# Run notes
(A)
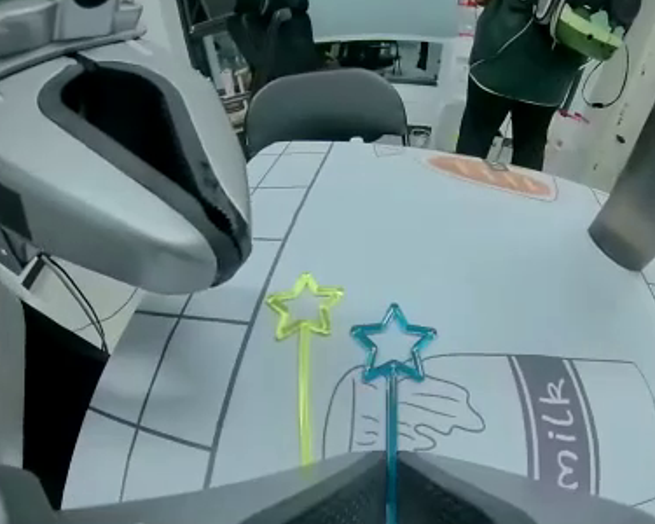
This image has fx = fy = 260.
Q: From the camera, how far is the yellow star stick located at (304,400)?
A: Roughly 4.6 inches from the viewpoint.
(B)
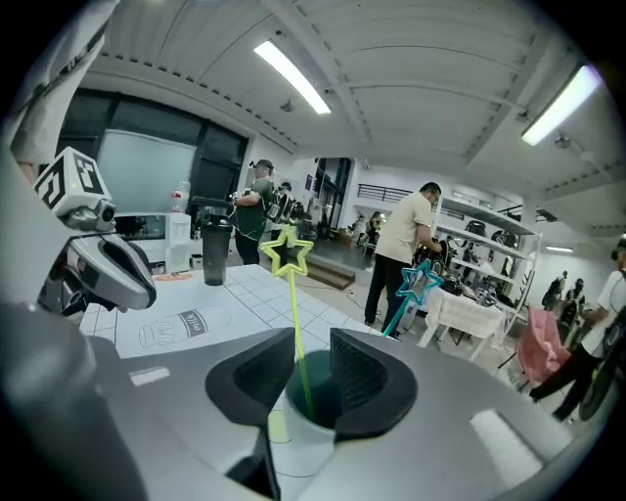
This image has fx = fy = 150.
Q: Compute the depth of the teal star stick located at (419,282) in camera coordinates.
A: Close to 55.8 inches.
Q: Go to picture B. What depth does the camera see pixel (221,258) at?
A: About 15.7 inches.
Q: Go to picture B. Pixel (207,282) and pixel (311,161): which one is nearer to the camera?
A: I'd say pixel (207,282).
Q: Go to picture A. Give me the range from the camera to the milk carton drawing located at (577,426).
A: Looks like 3.0 inches.
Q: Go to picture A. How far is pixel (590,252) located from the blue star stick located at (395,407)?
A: Close to 8.1 inches.
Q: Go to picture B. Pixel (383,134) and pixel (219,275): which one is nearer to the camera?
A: Pixel (219,275).
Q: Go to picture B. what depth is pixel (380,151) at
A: 95.1 inches or so.
